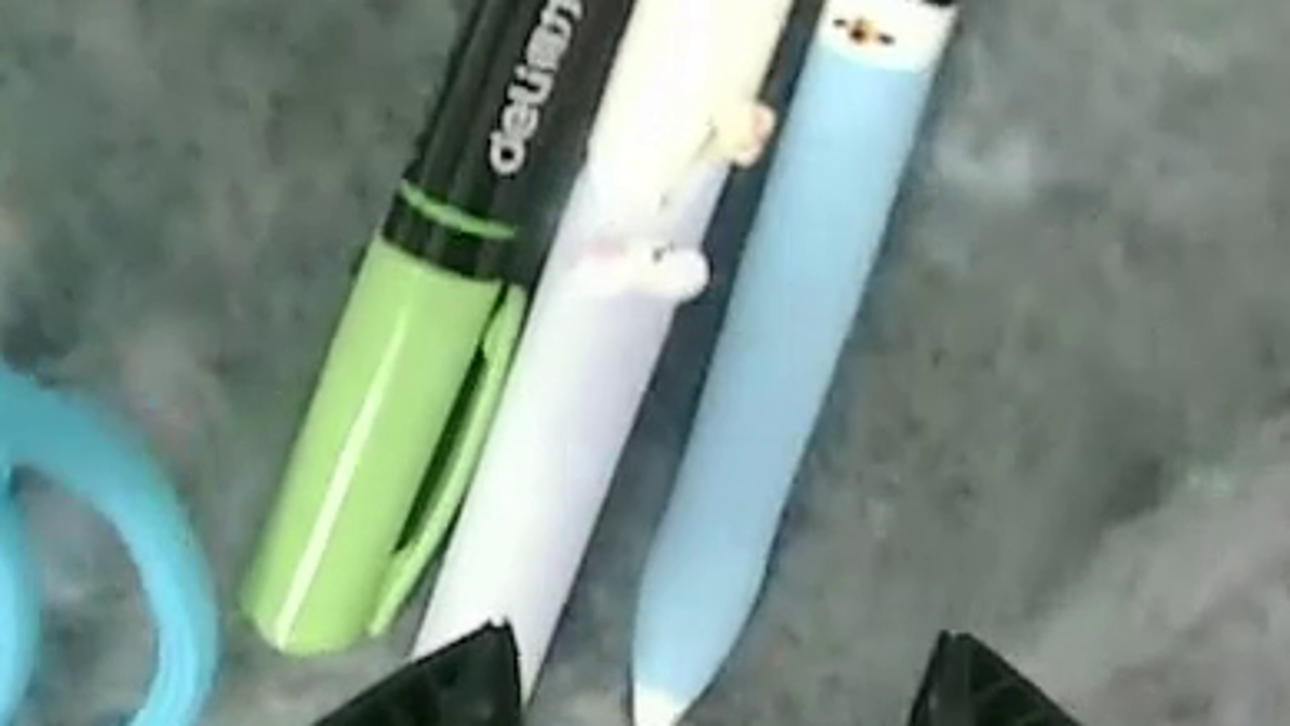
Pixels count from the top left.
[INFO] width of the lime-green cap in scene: 0.015 m
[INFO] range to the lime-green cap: 0.133 m
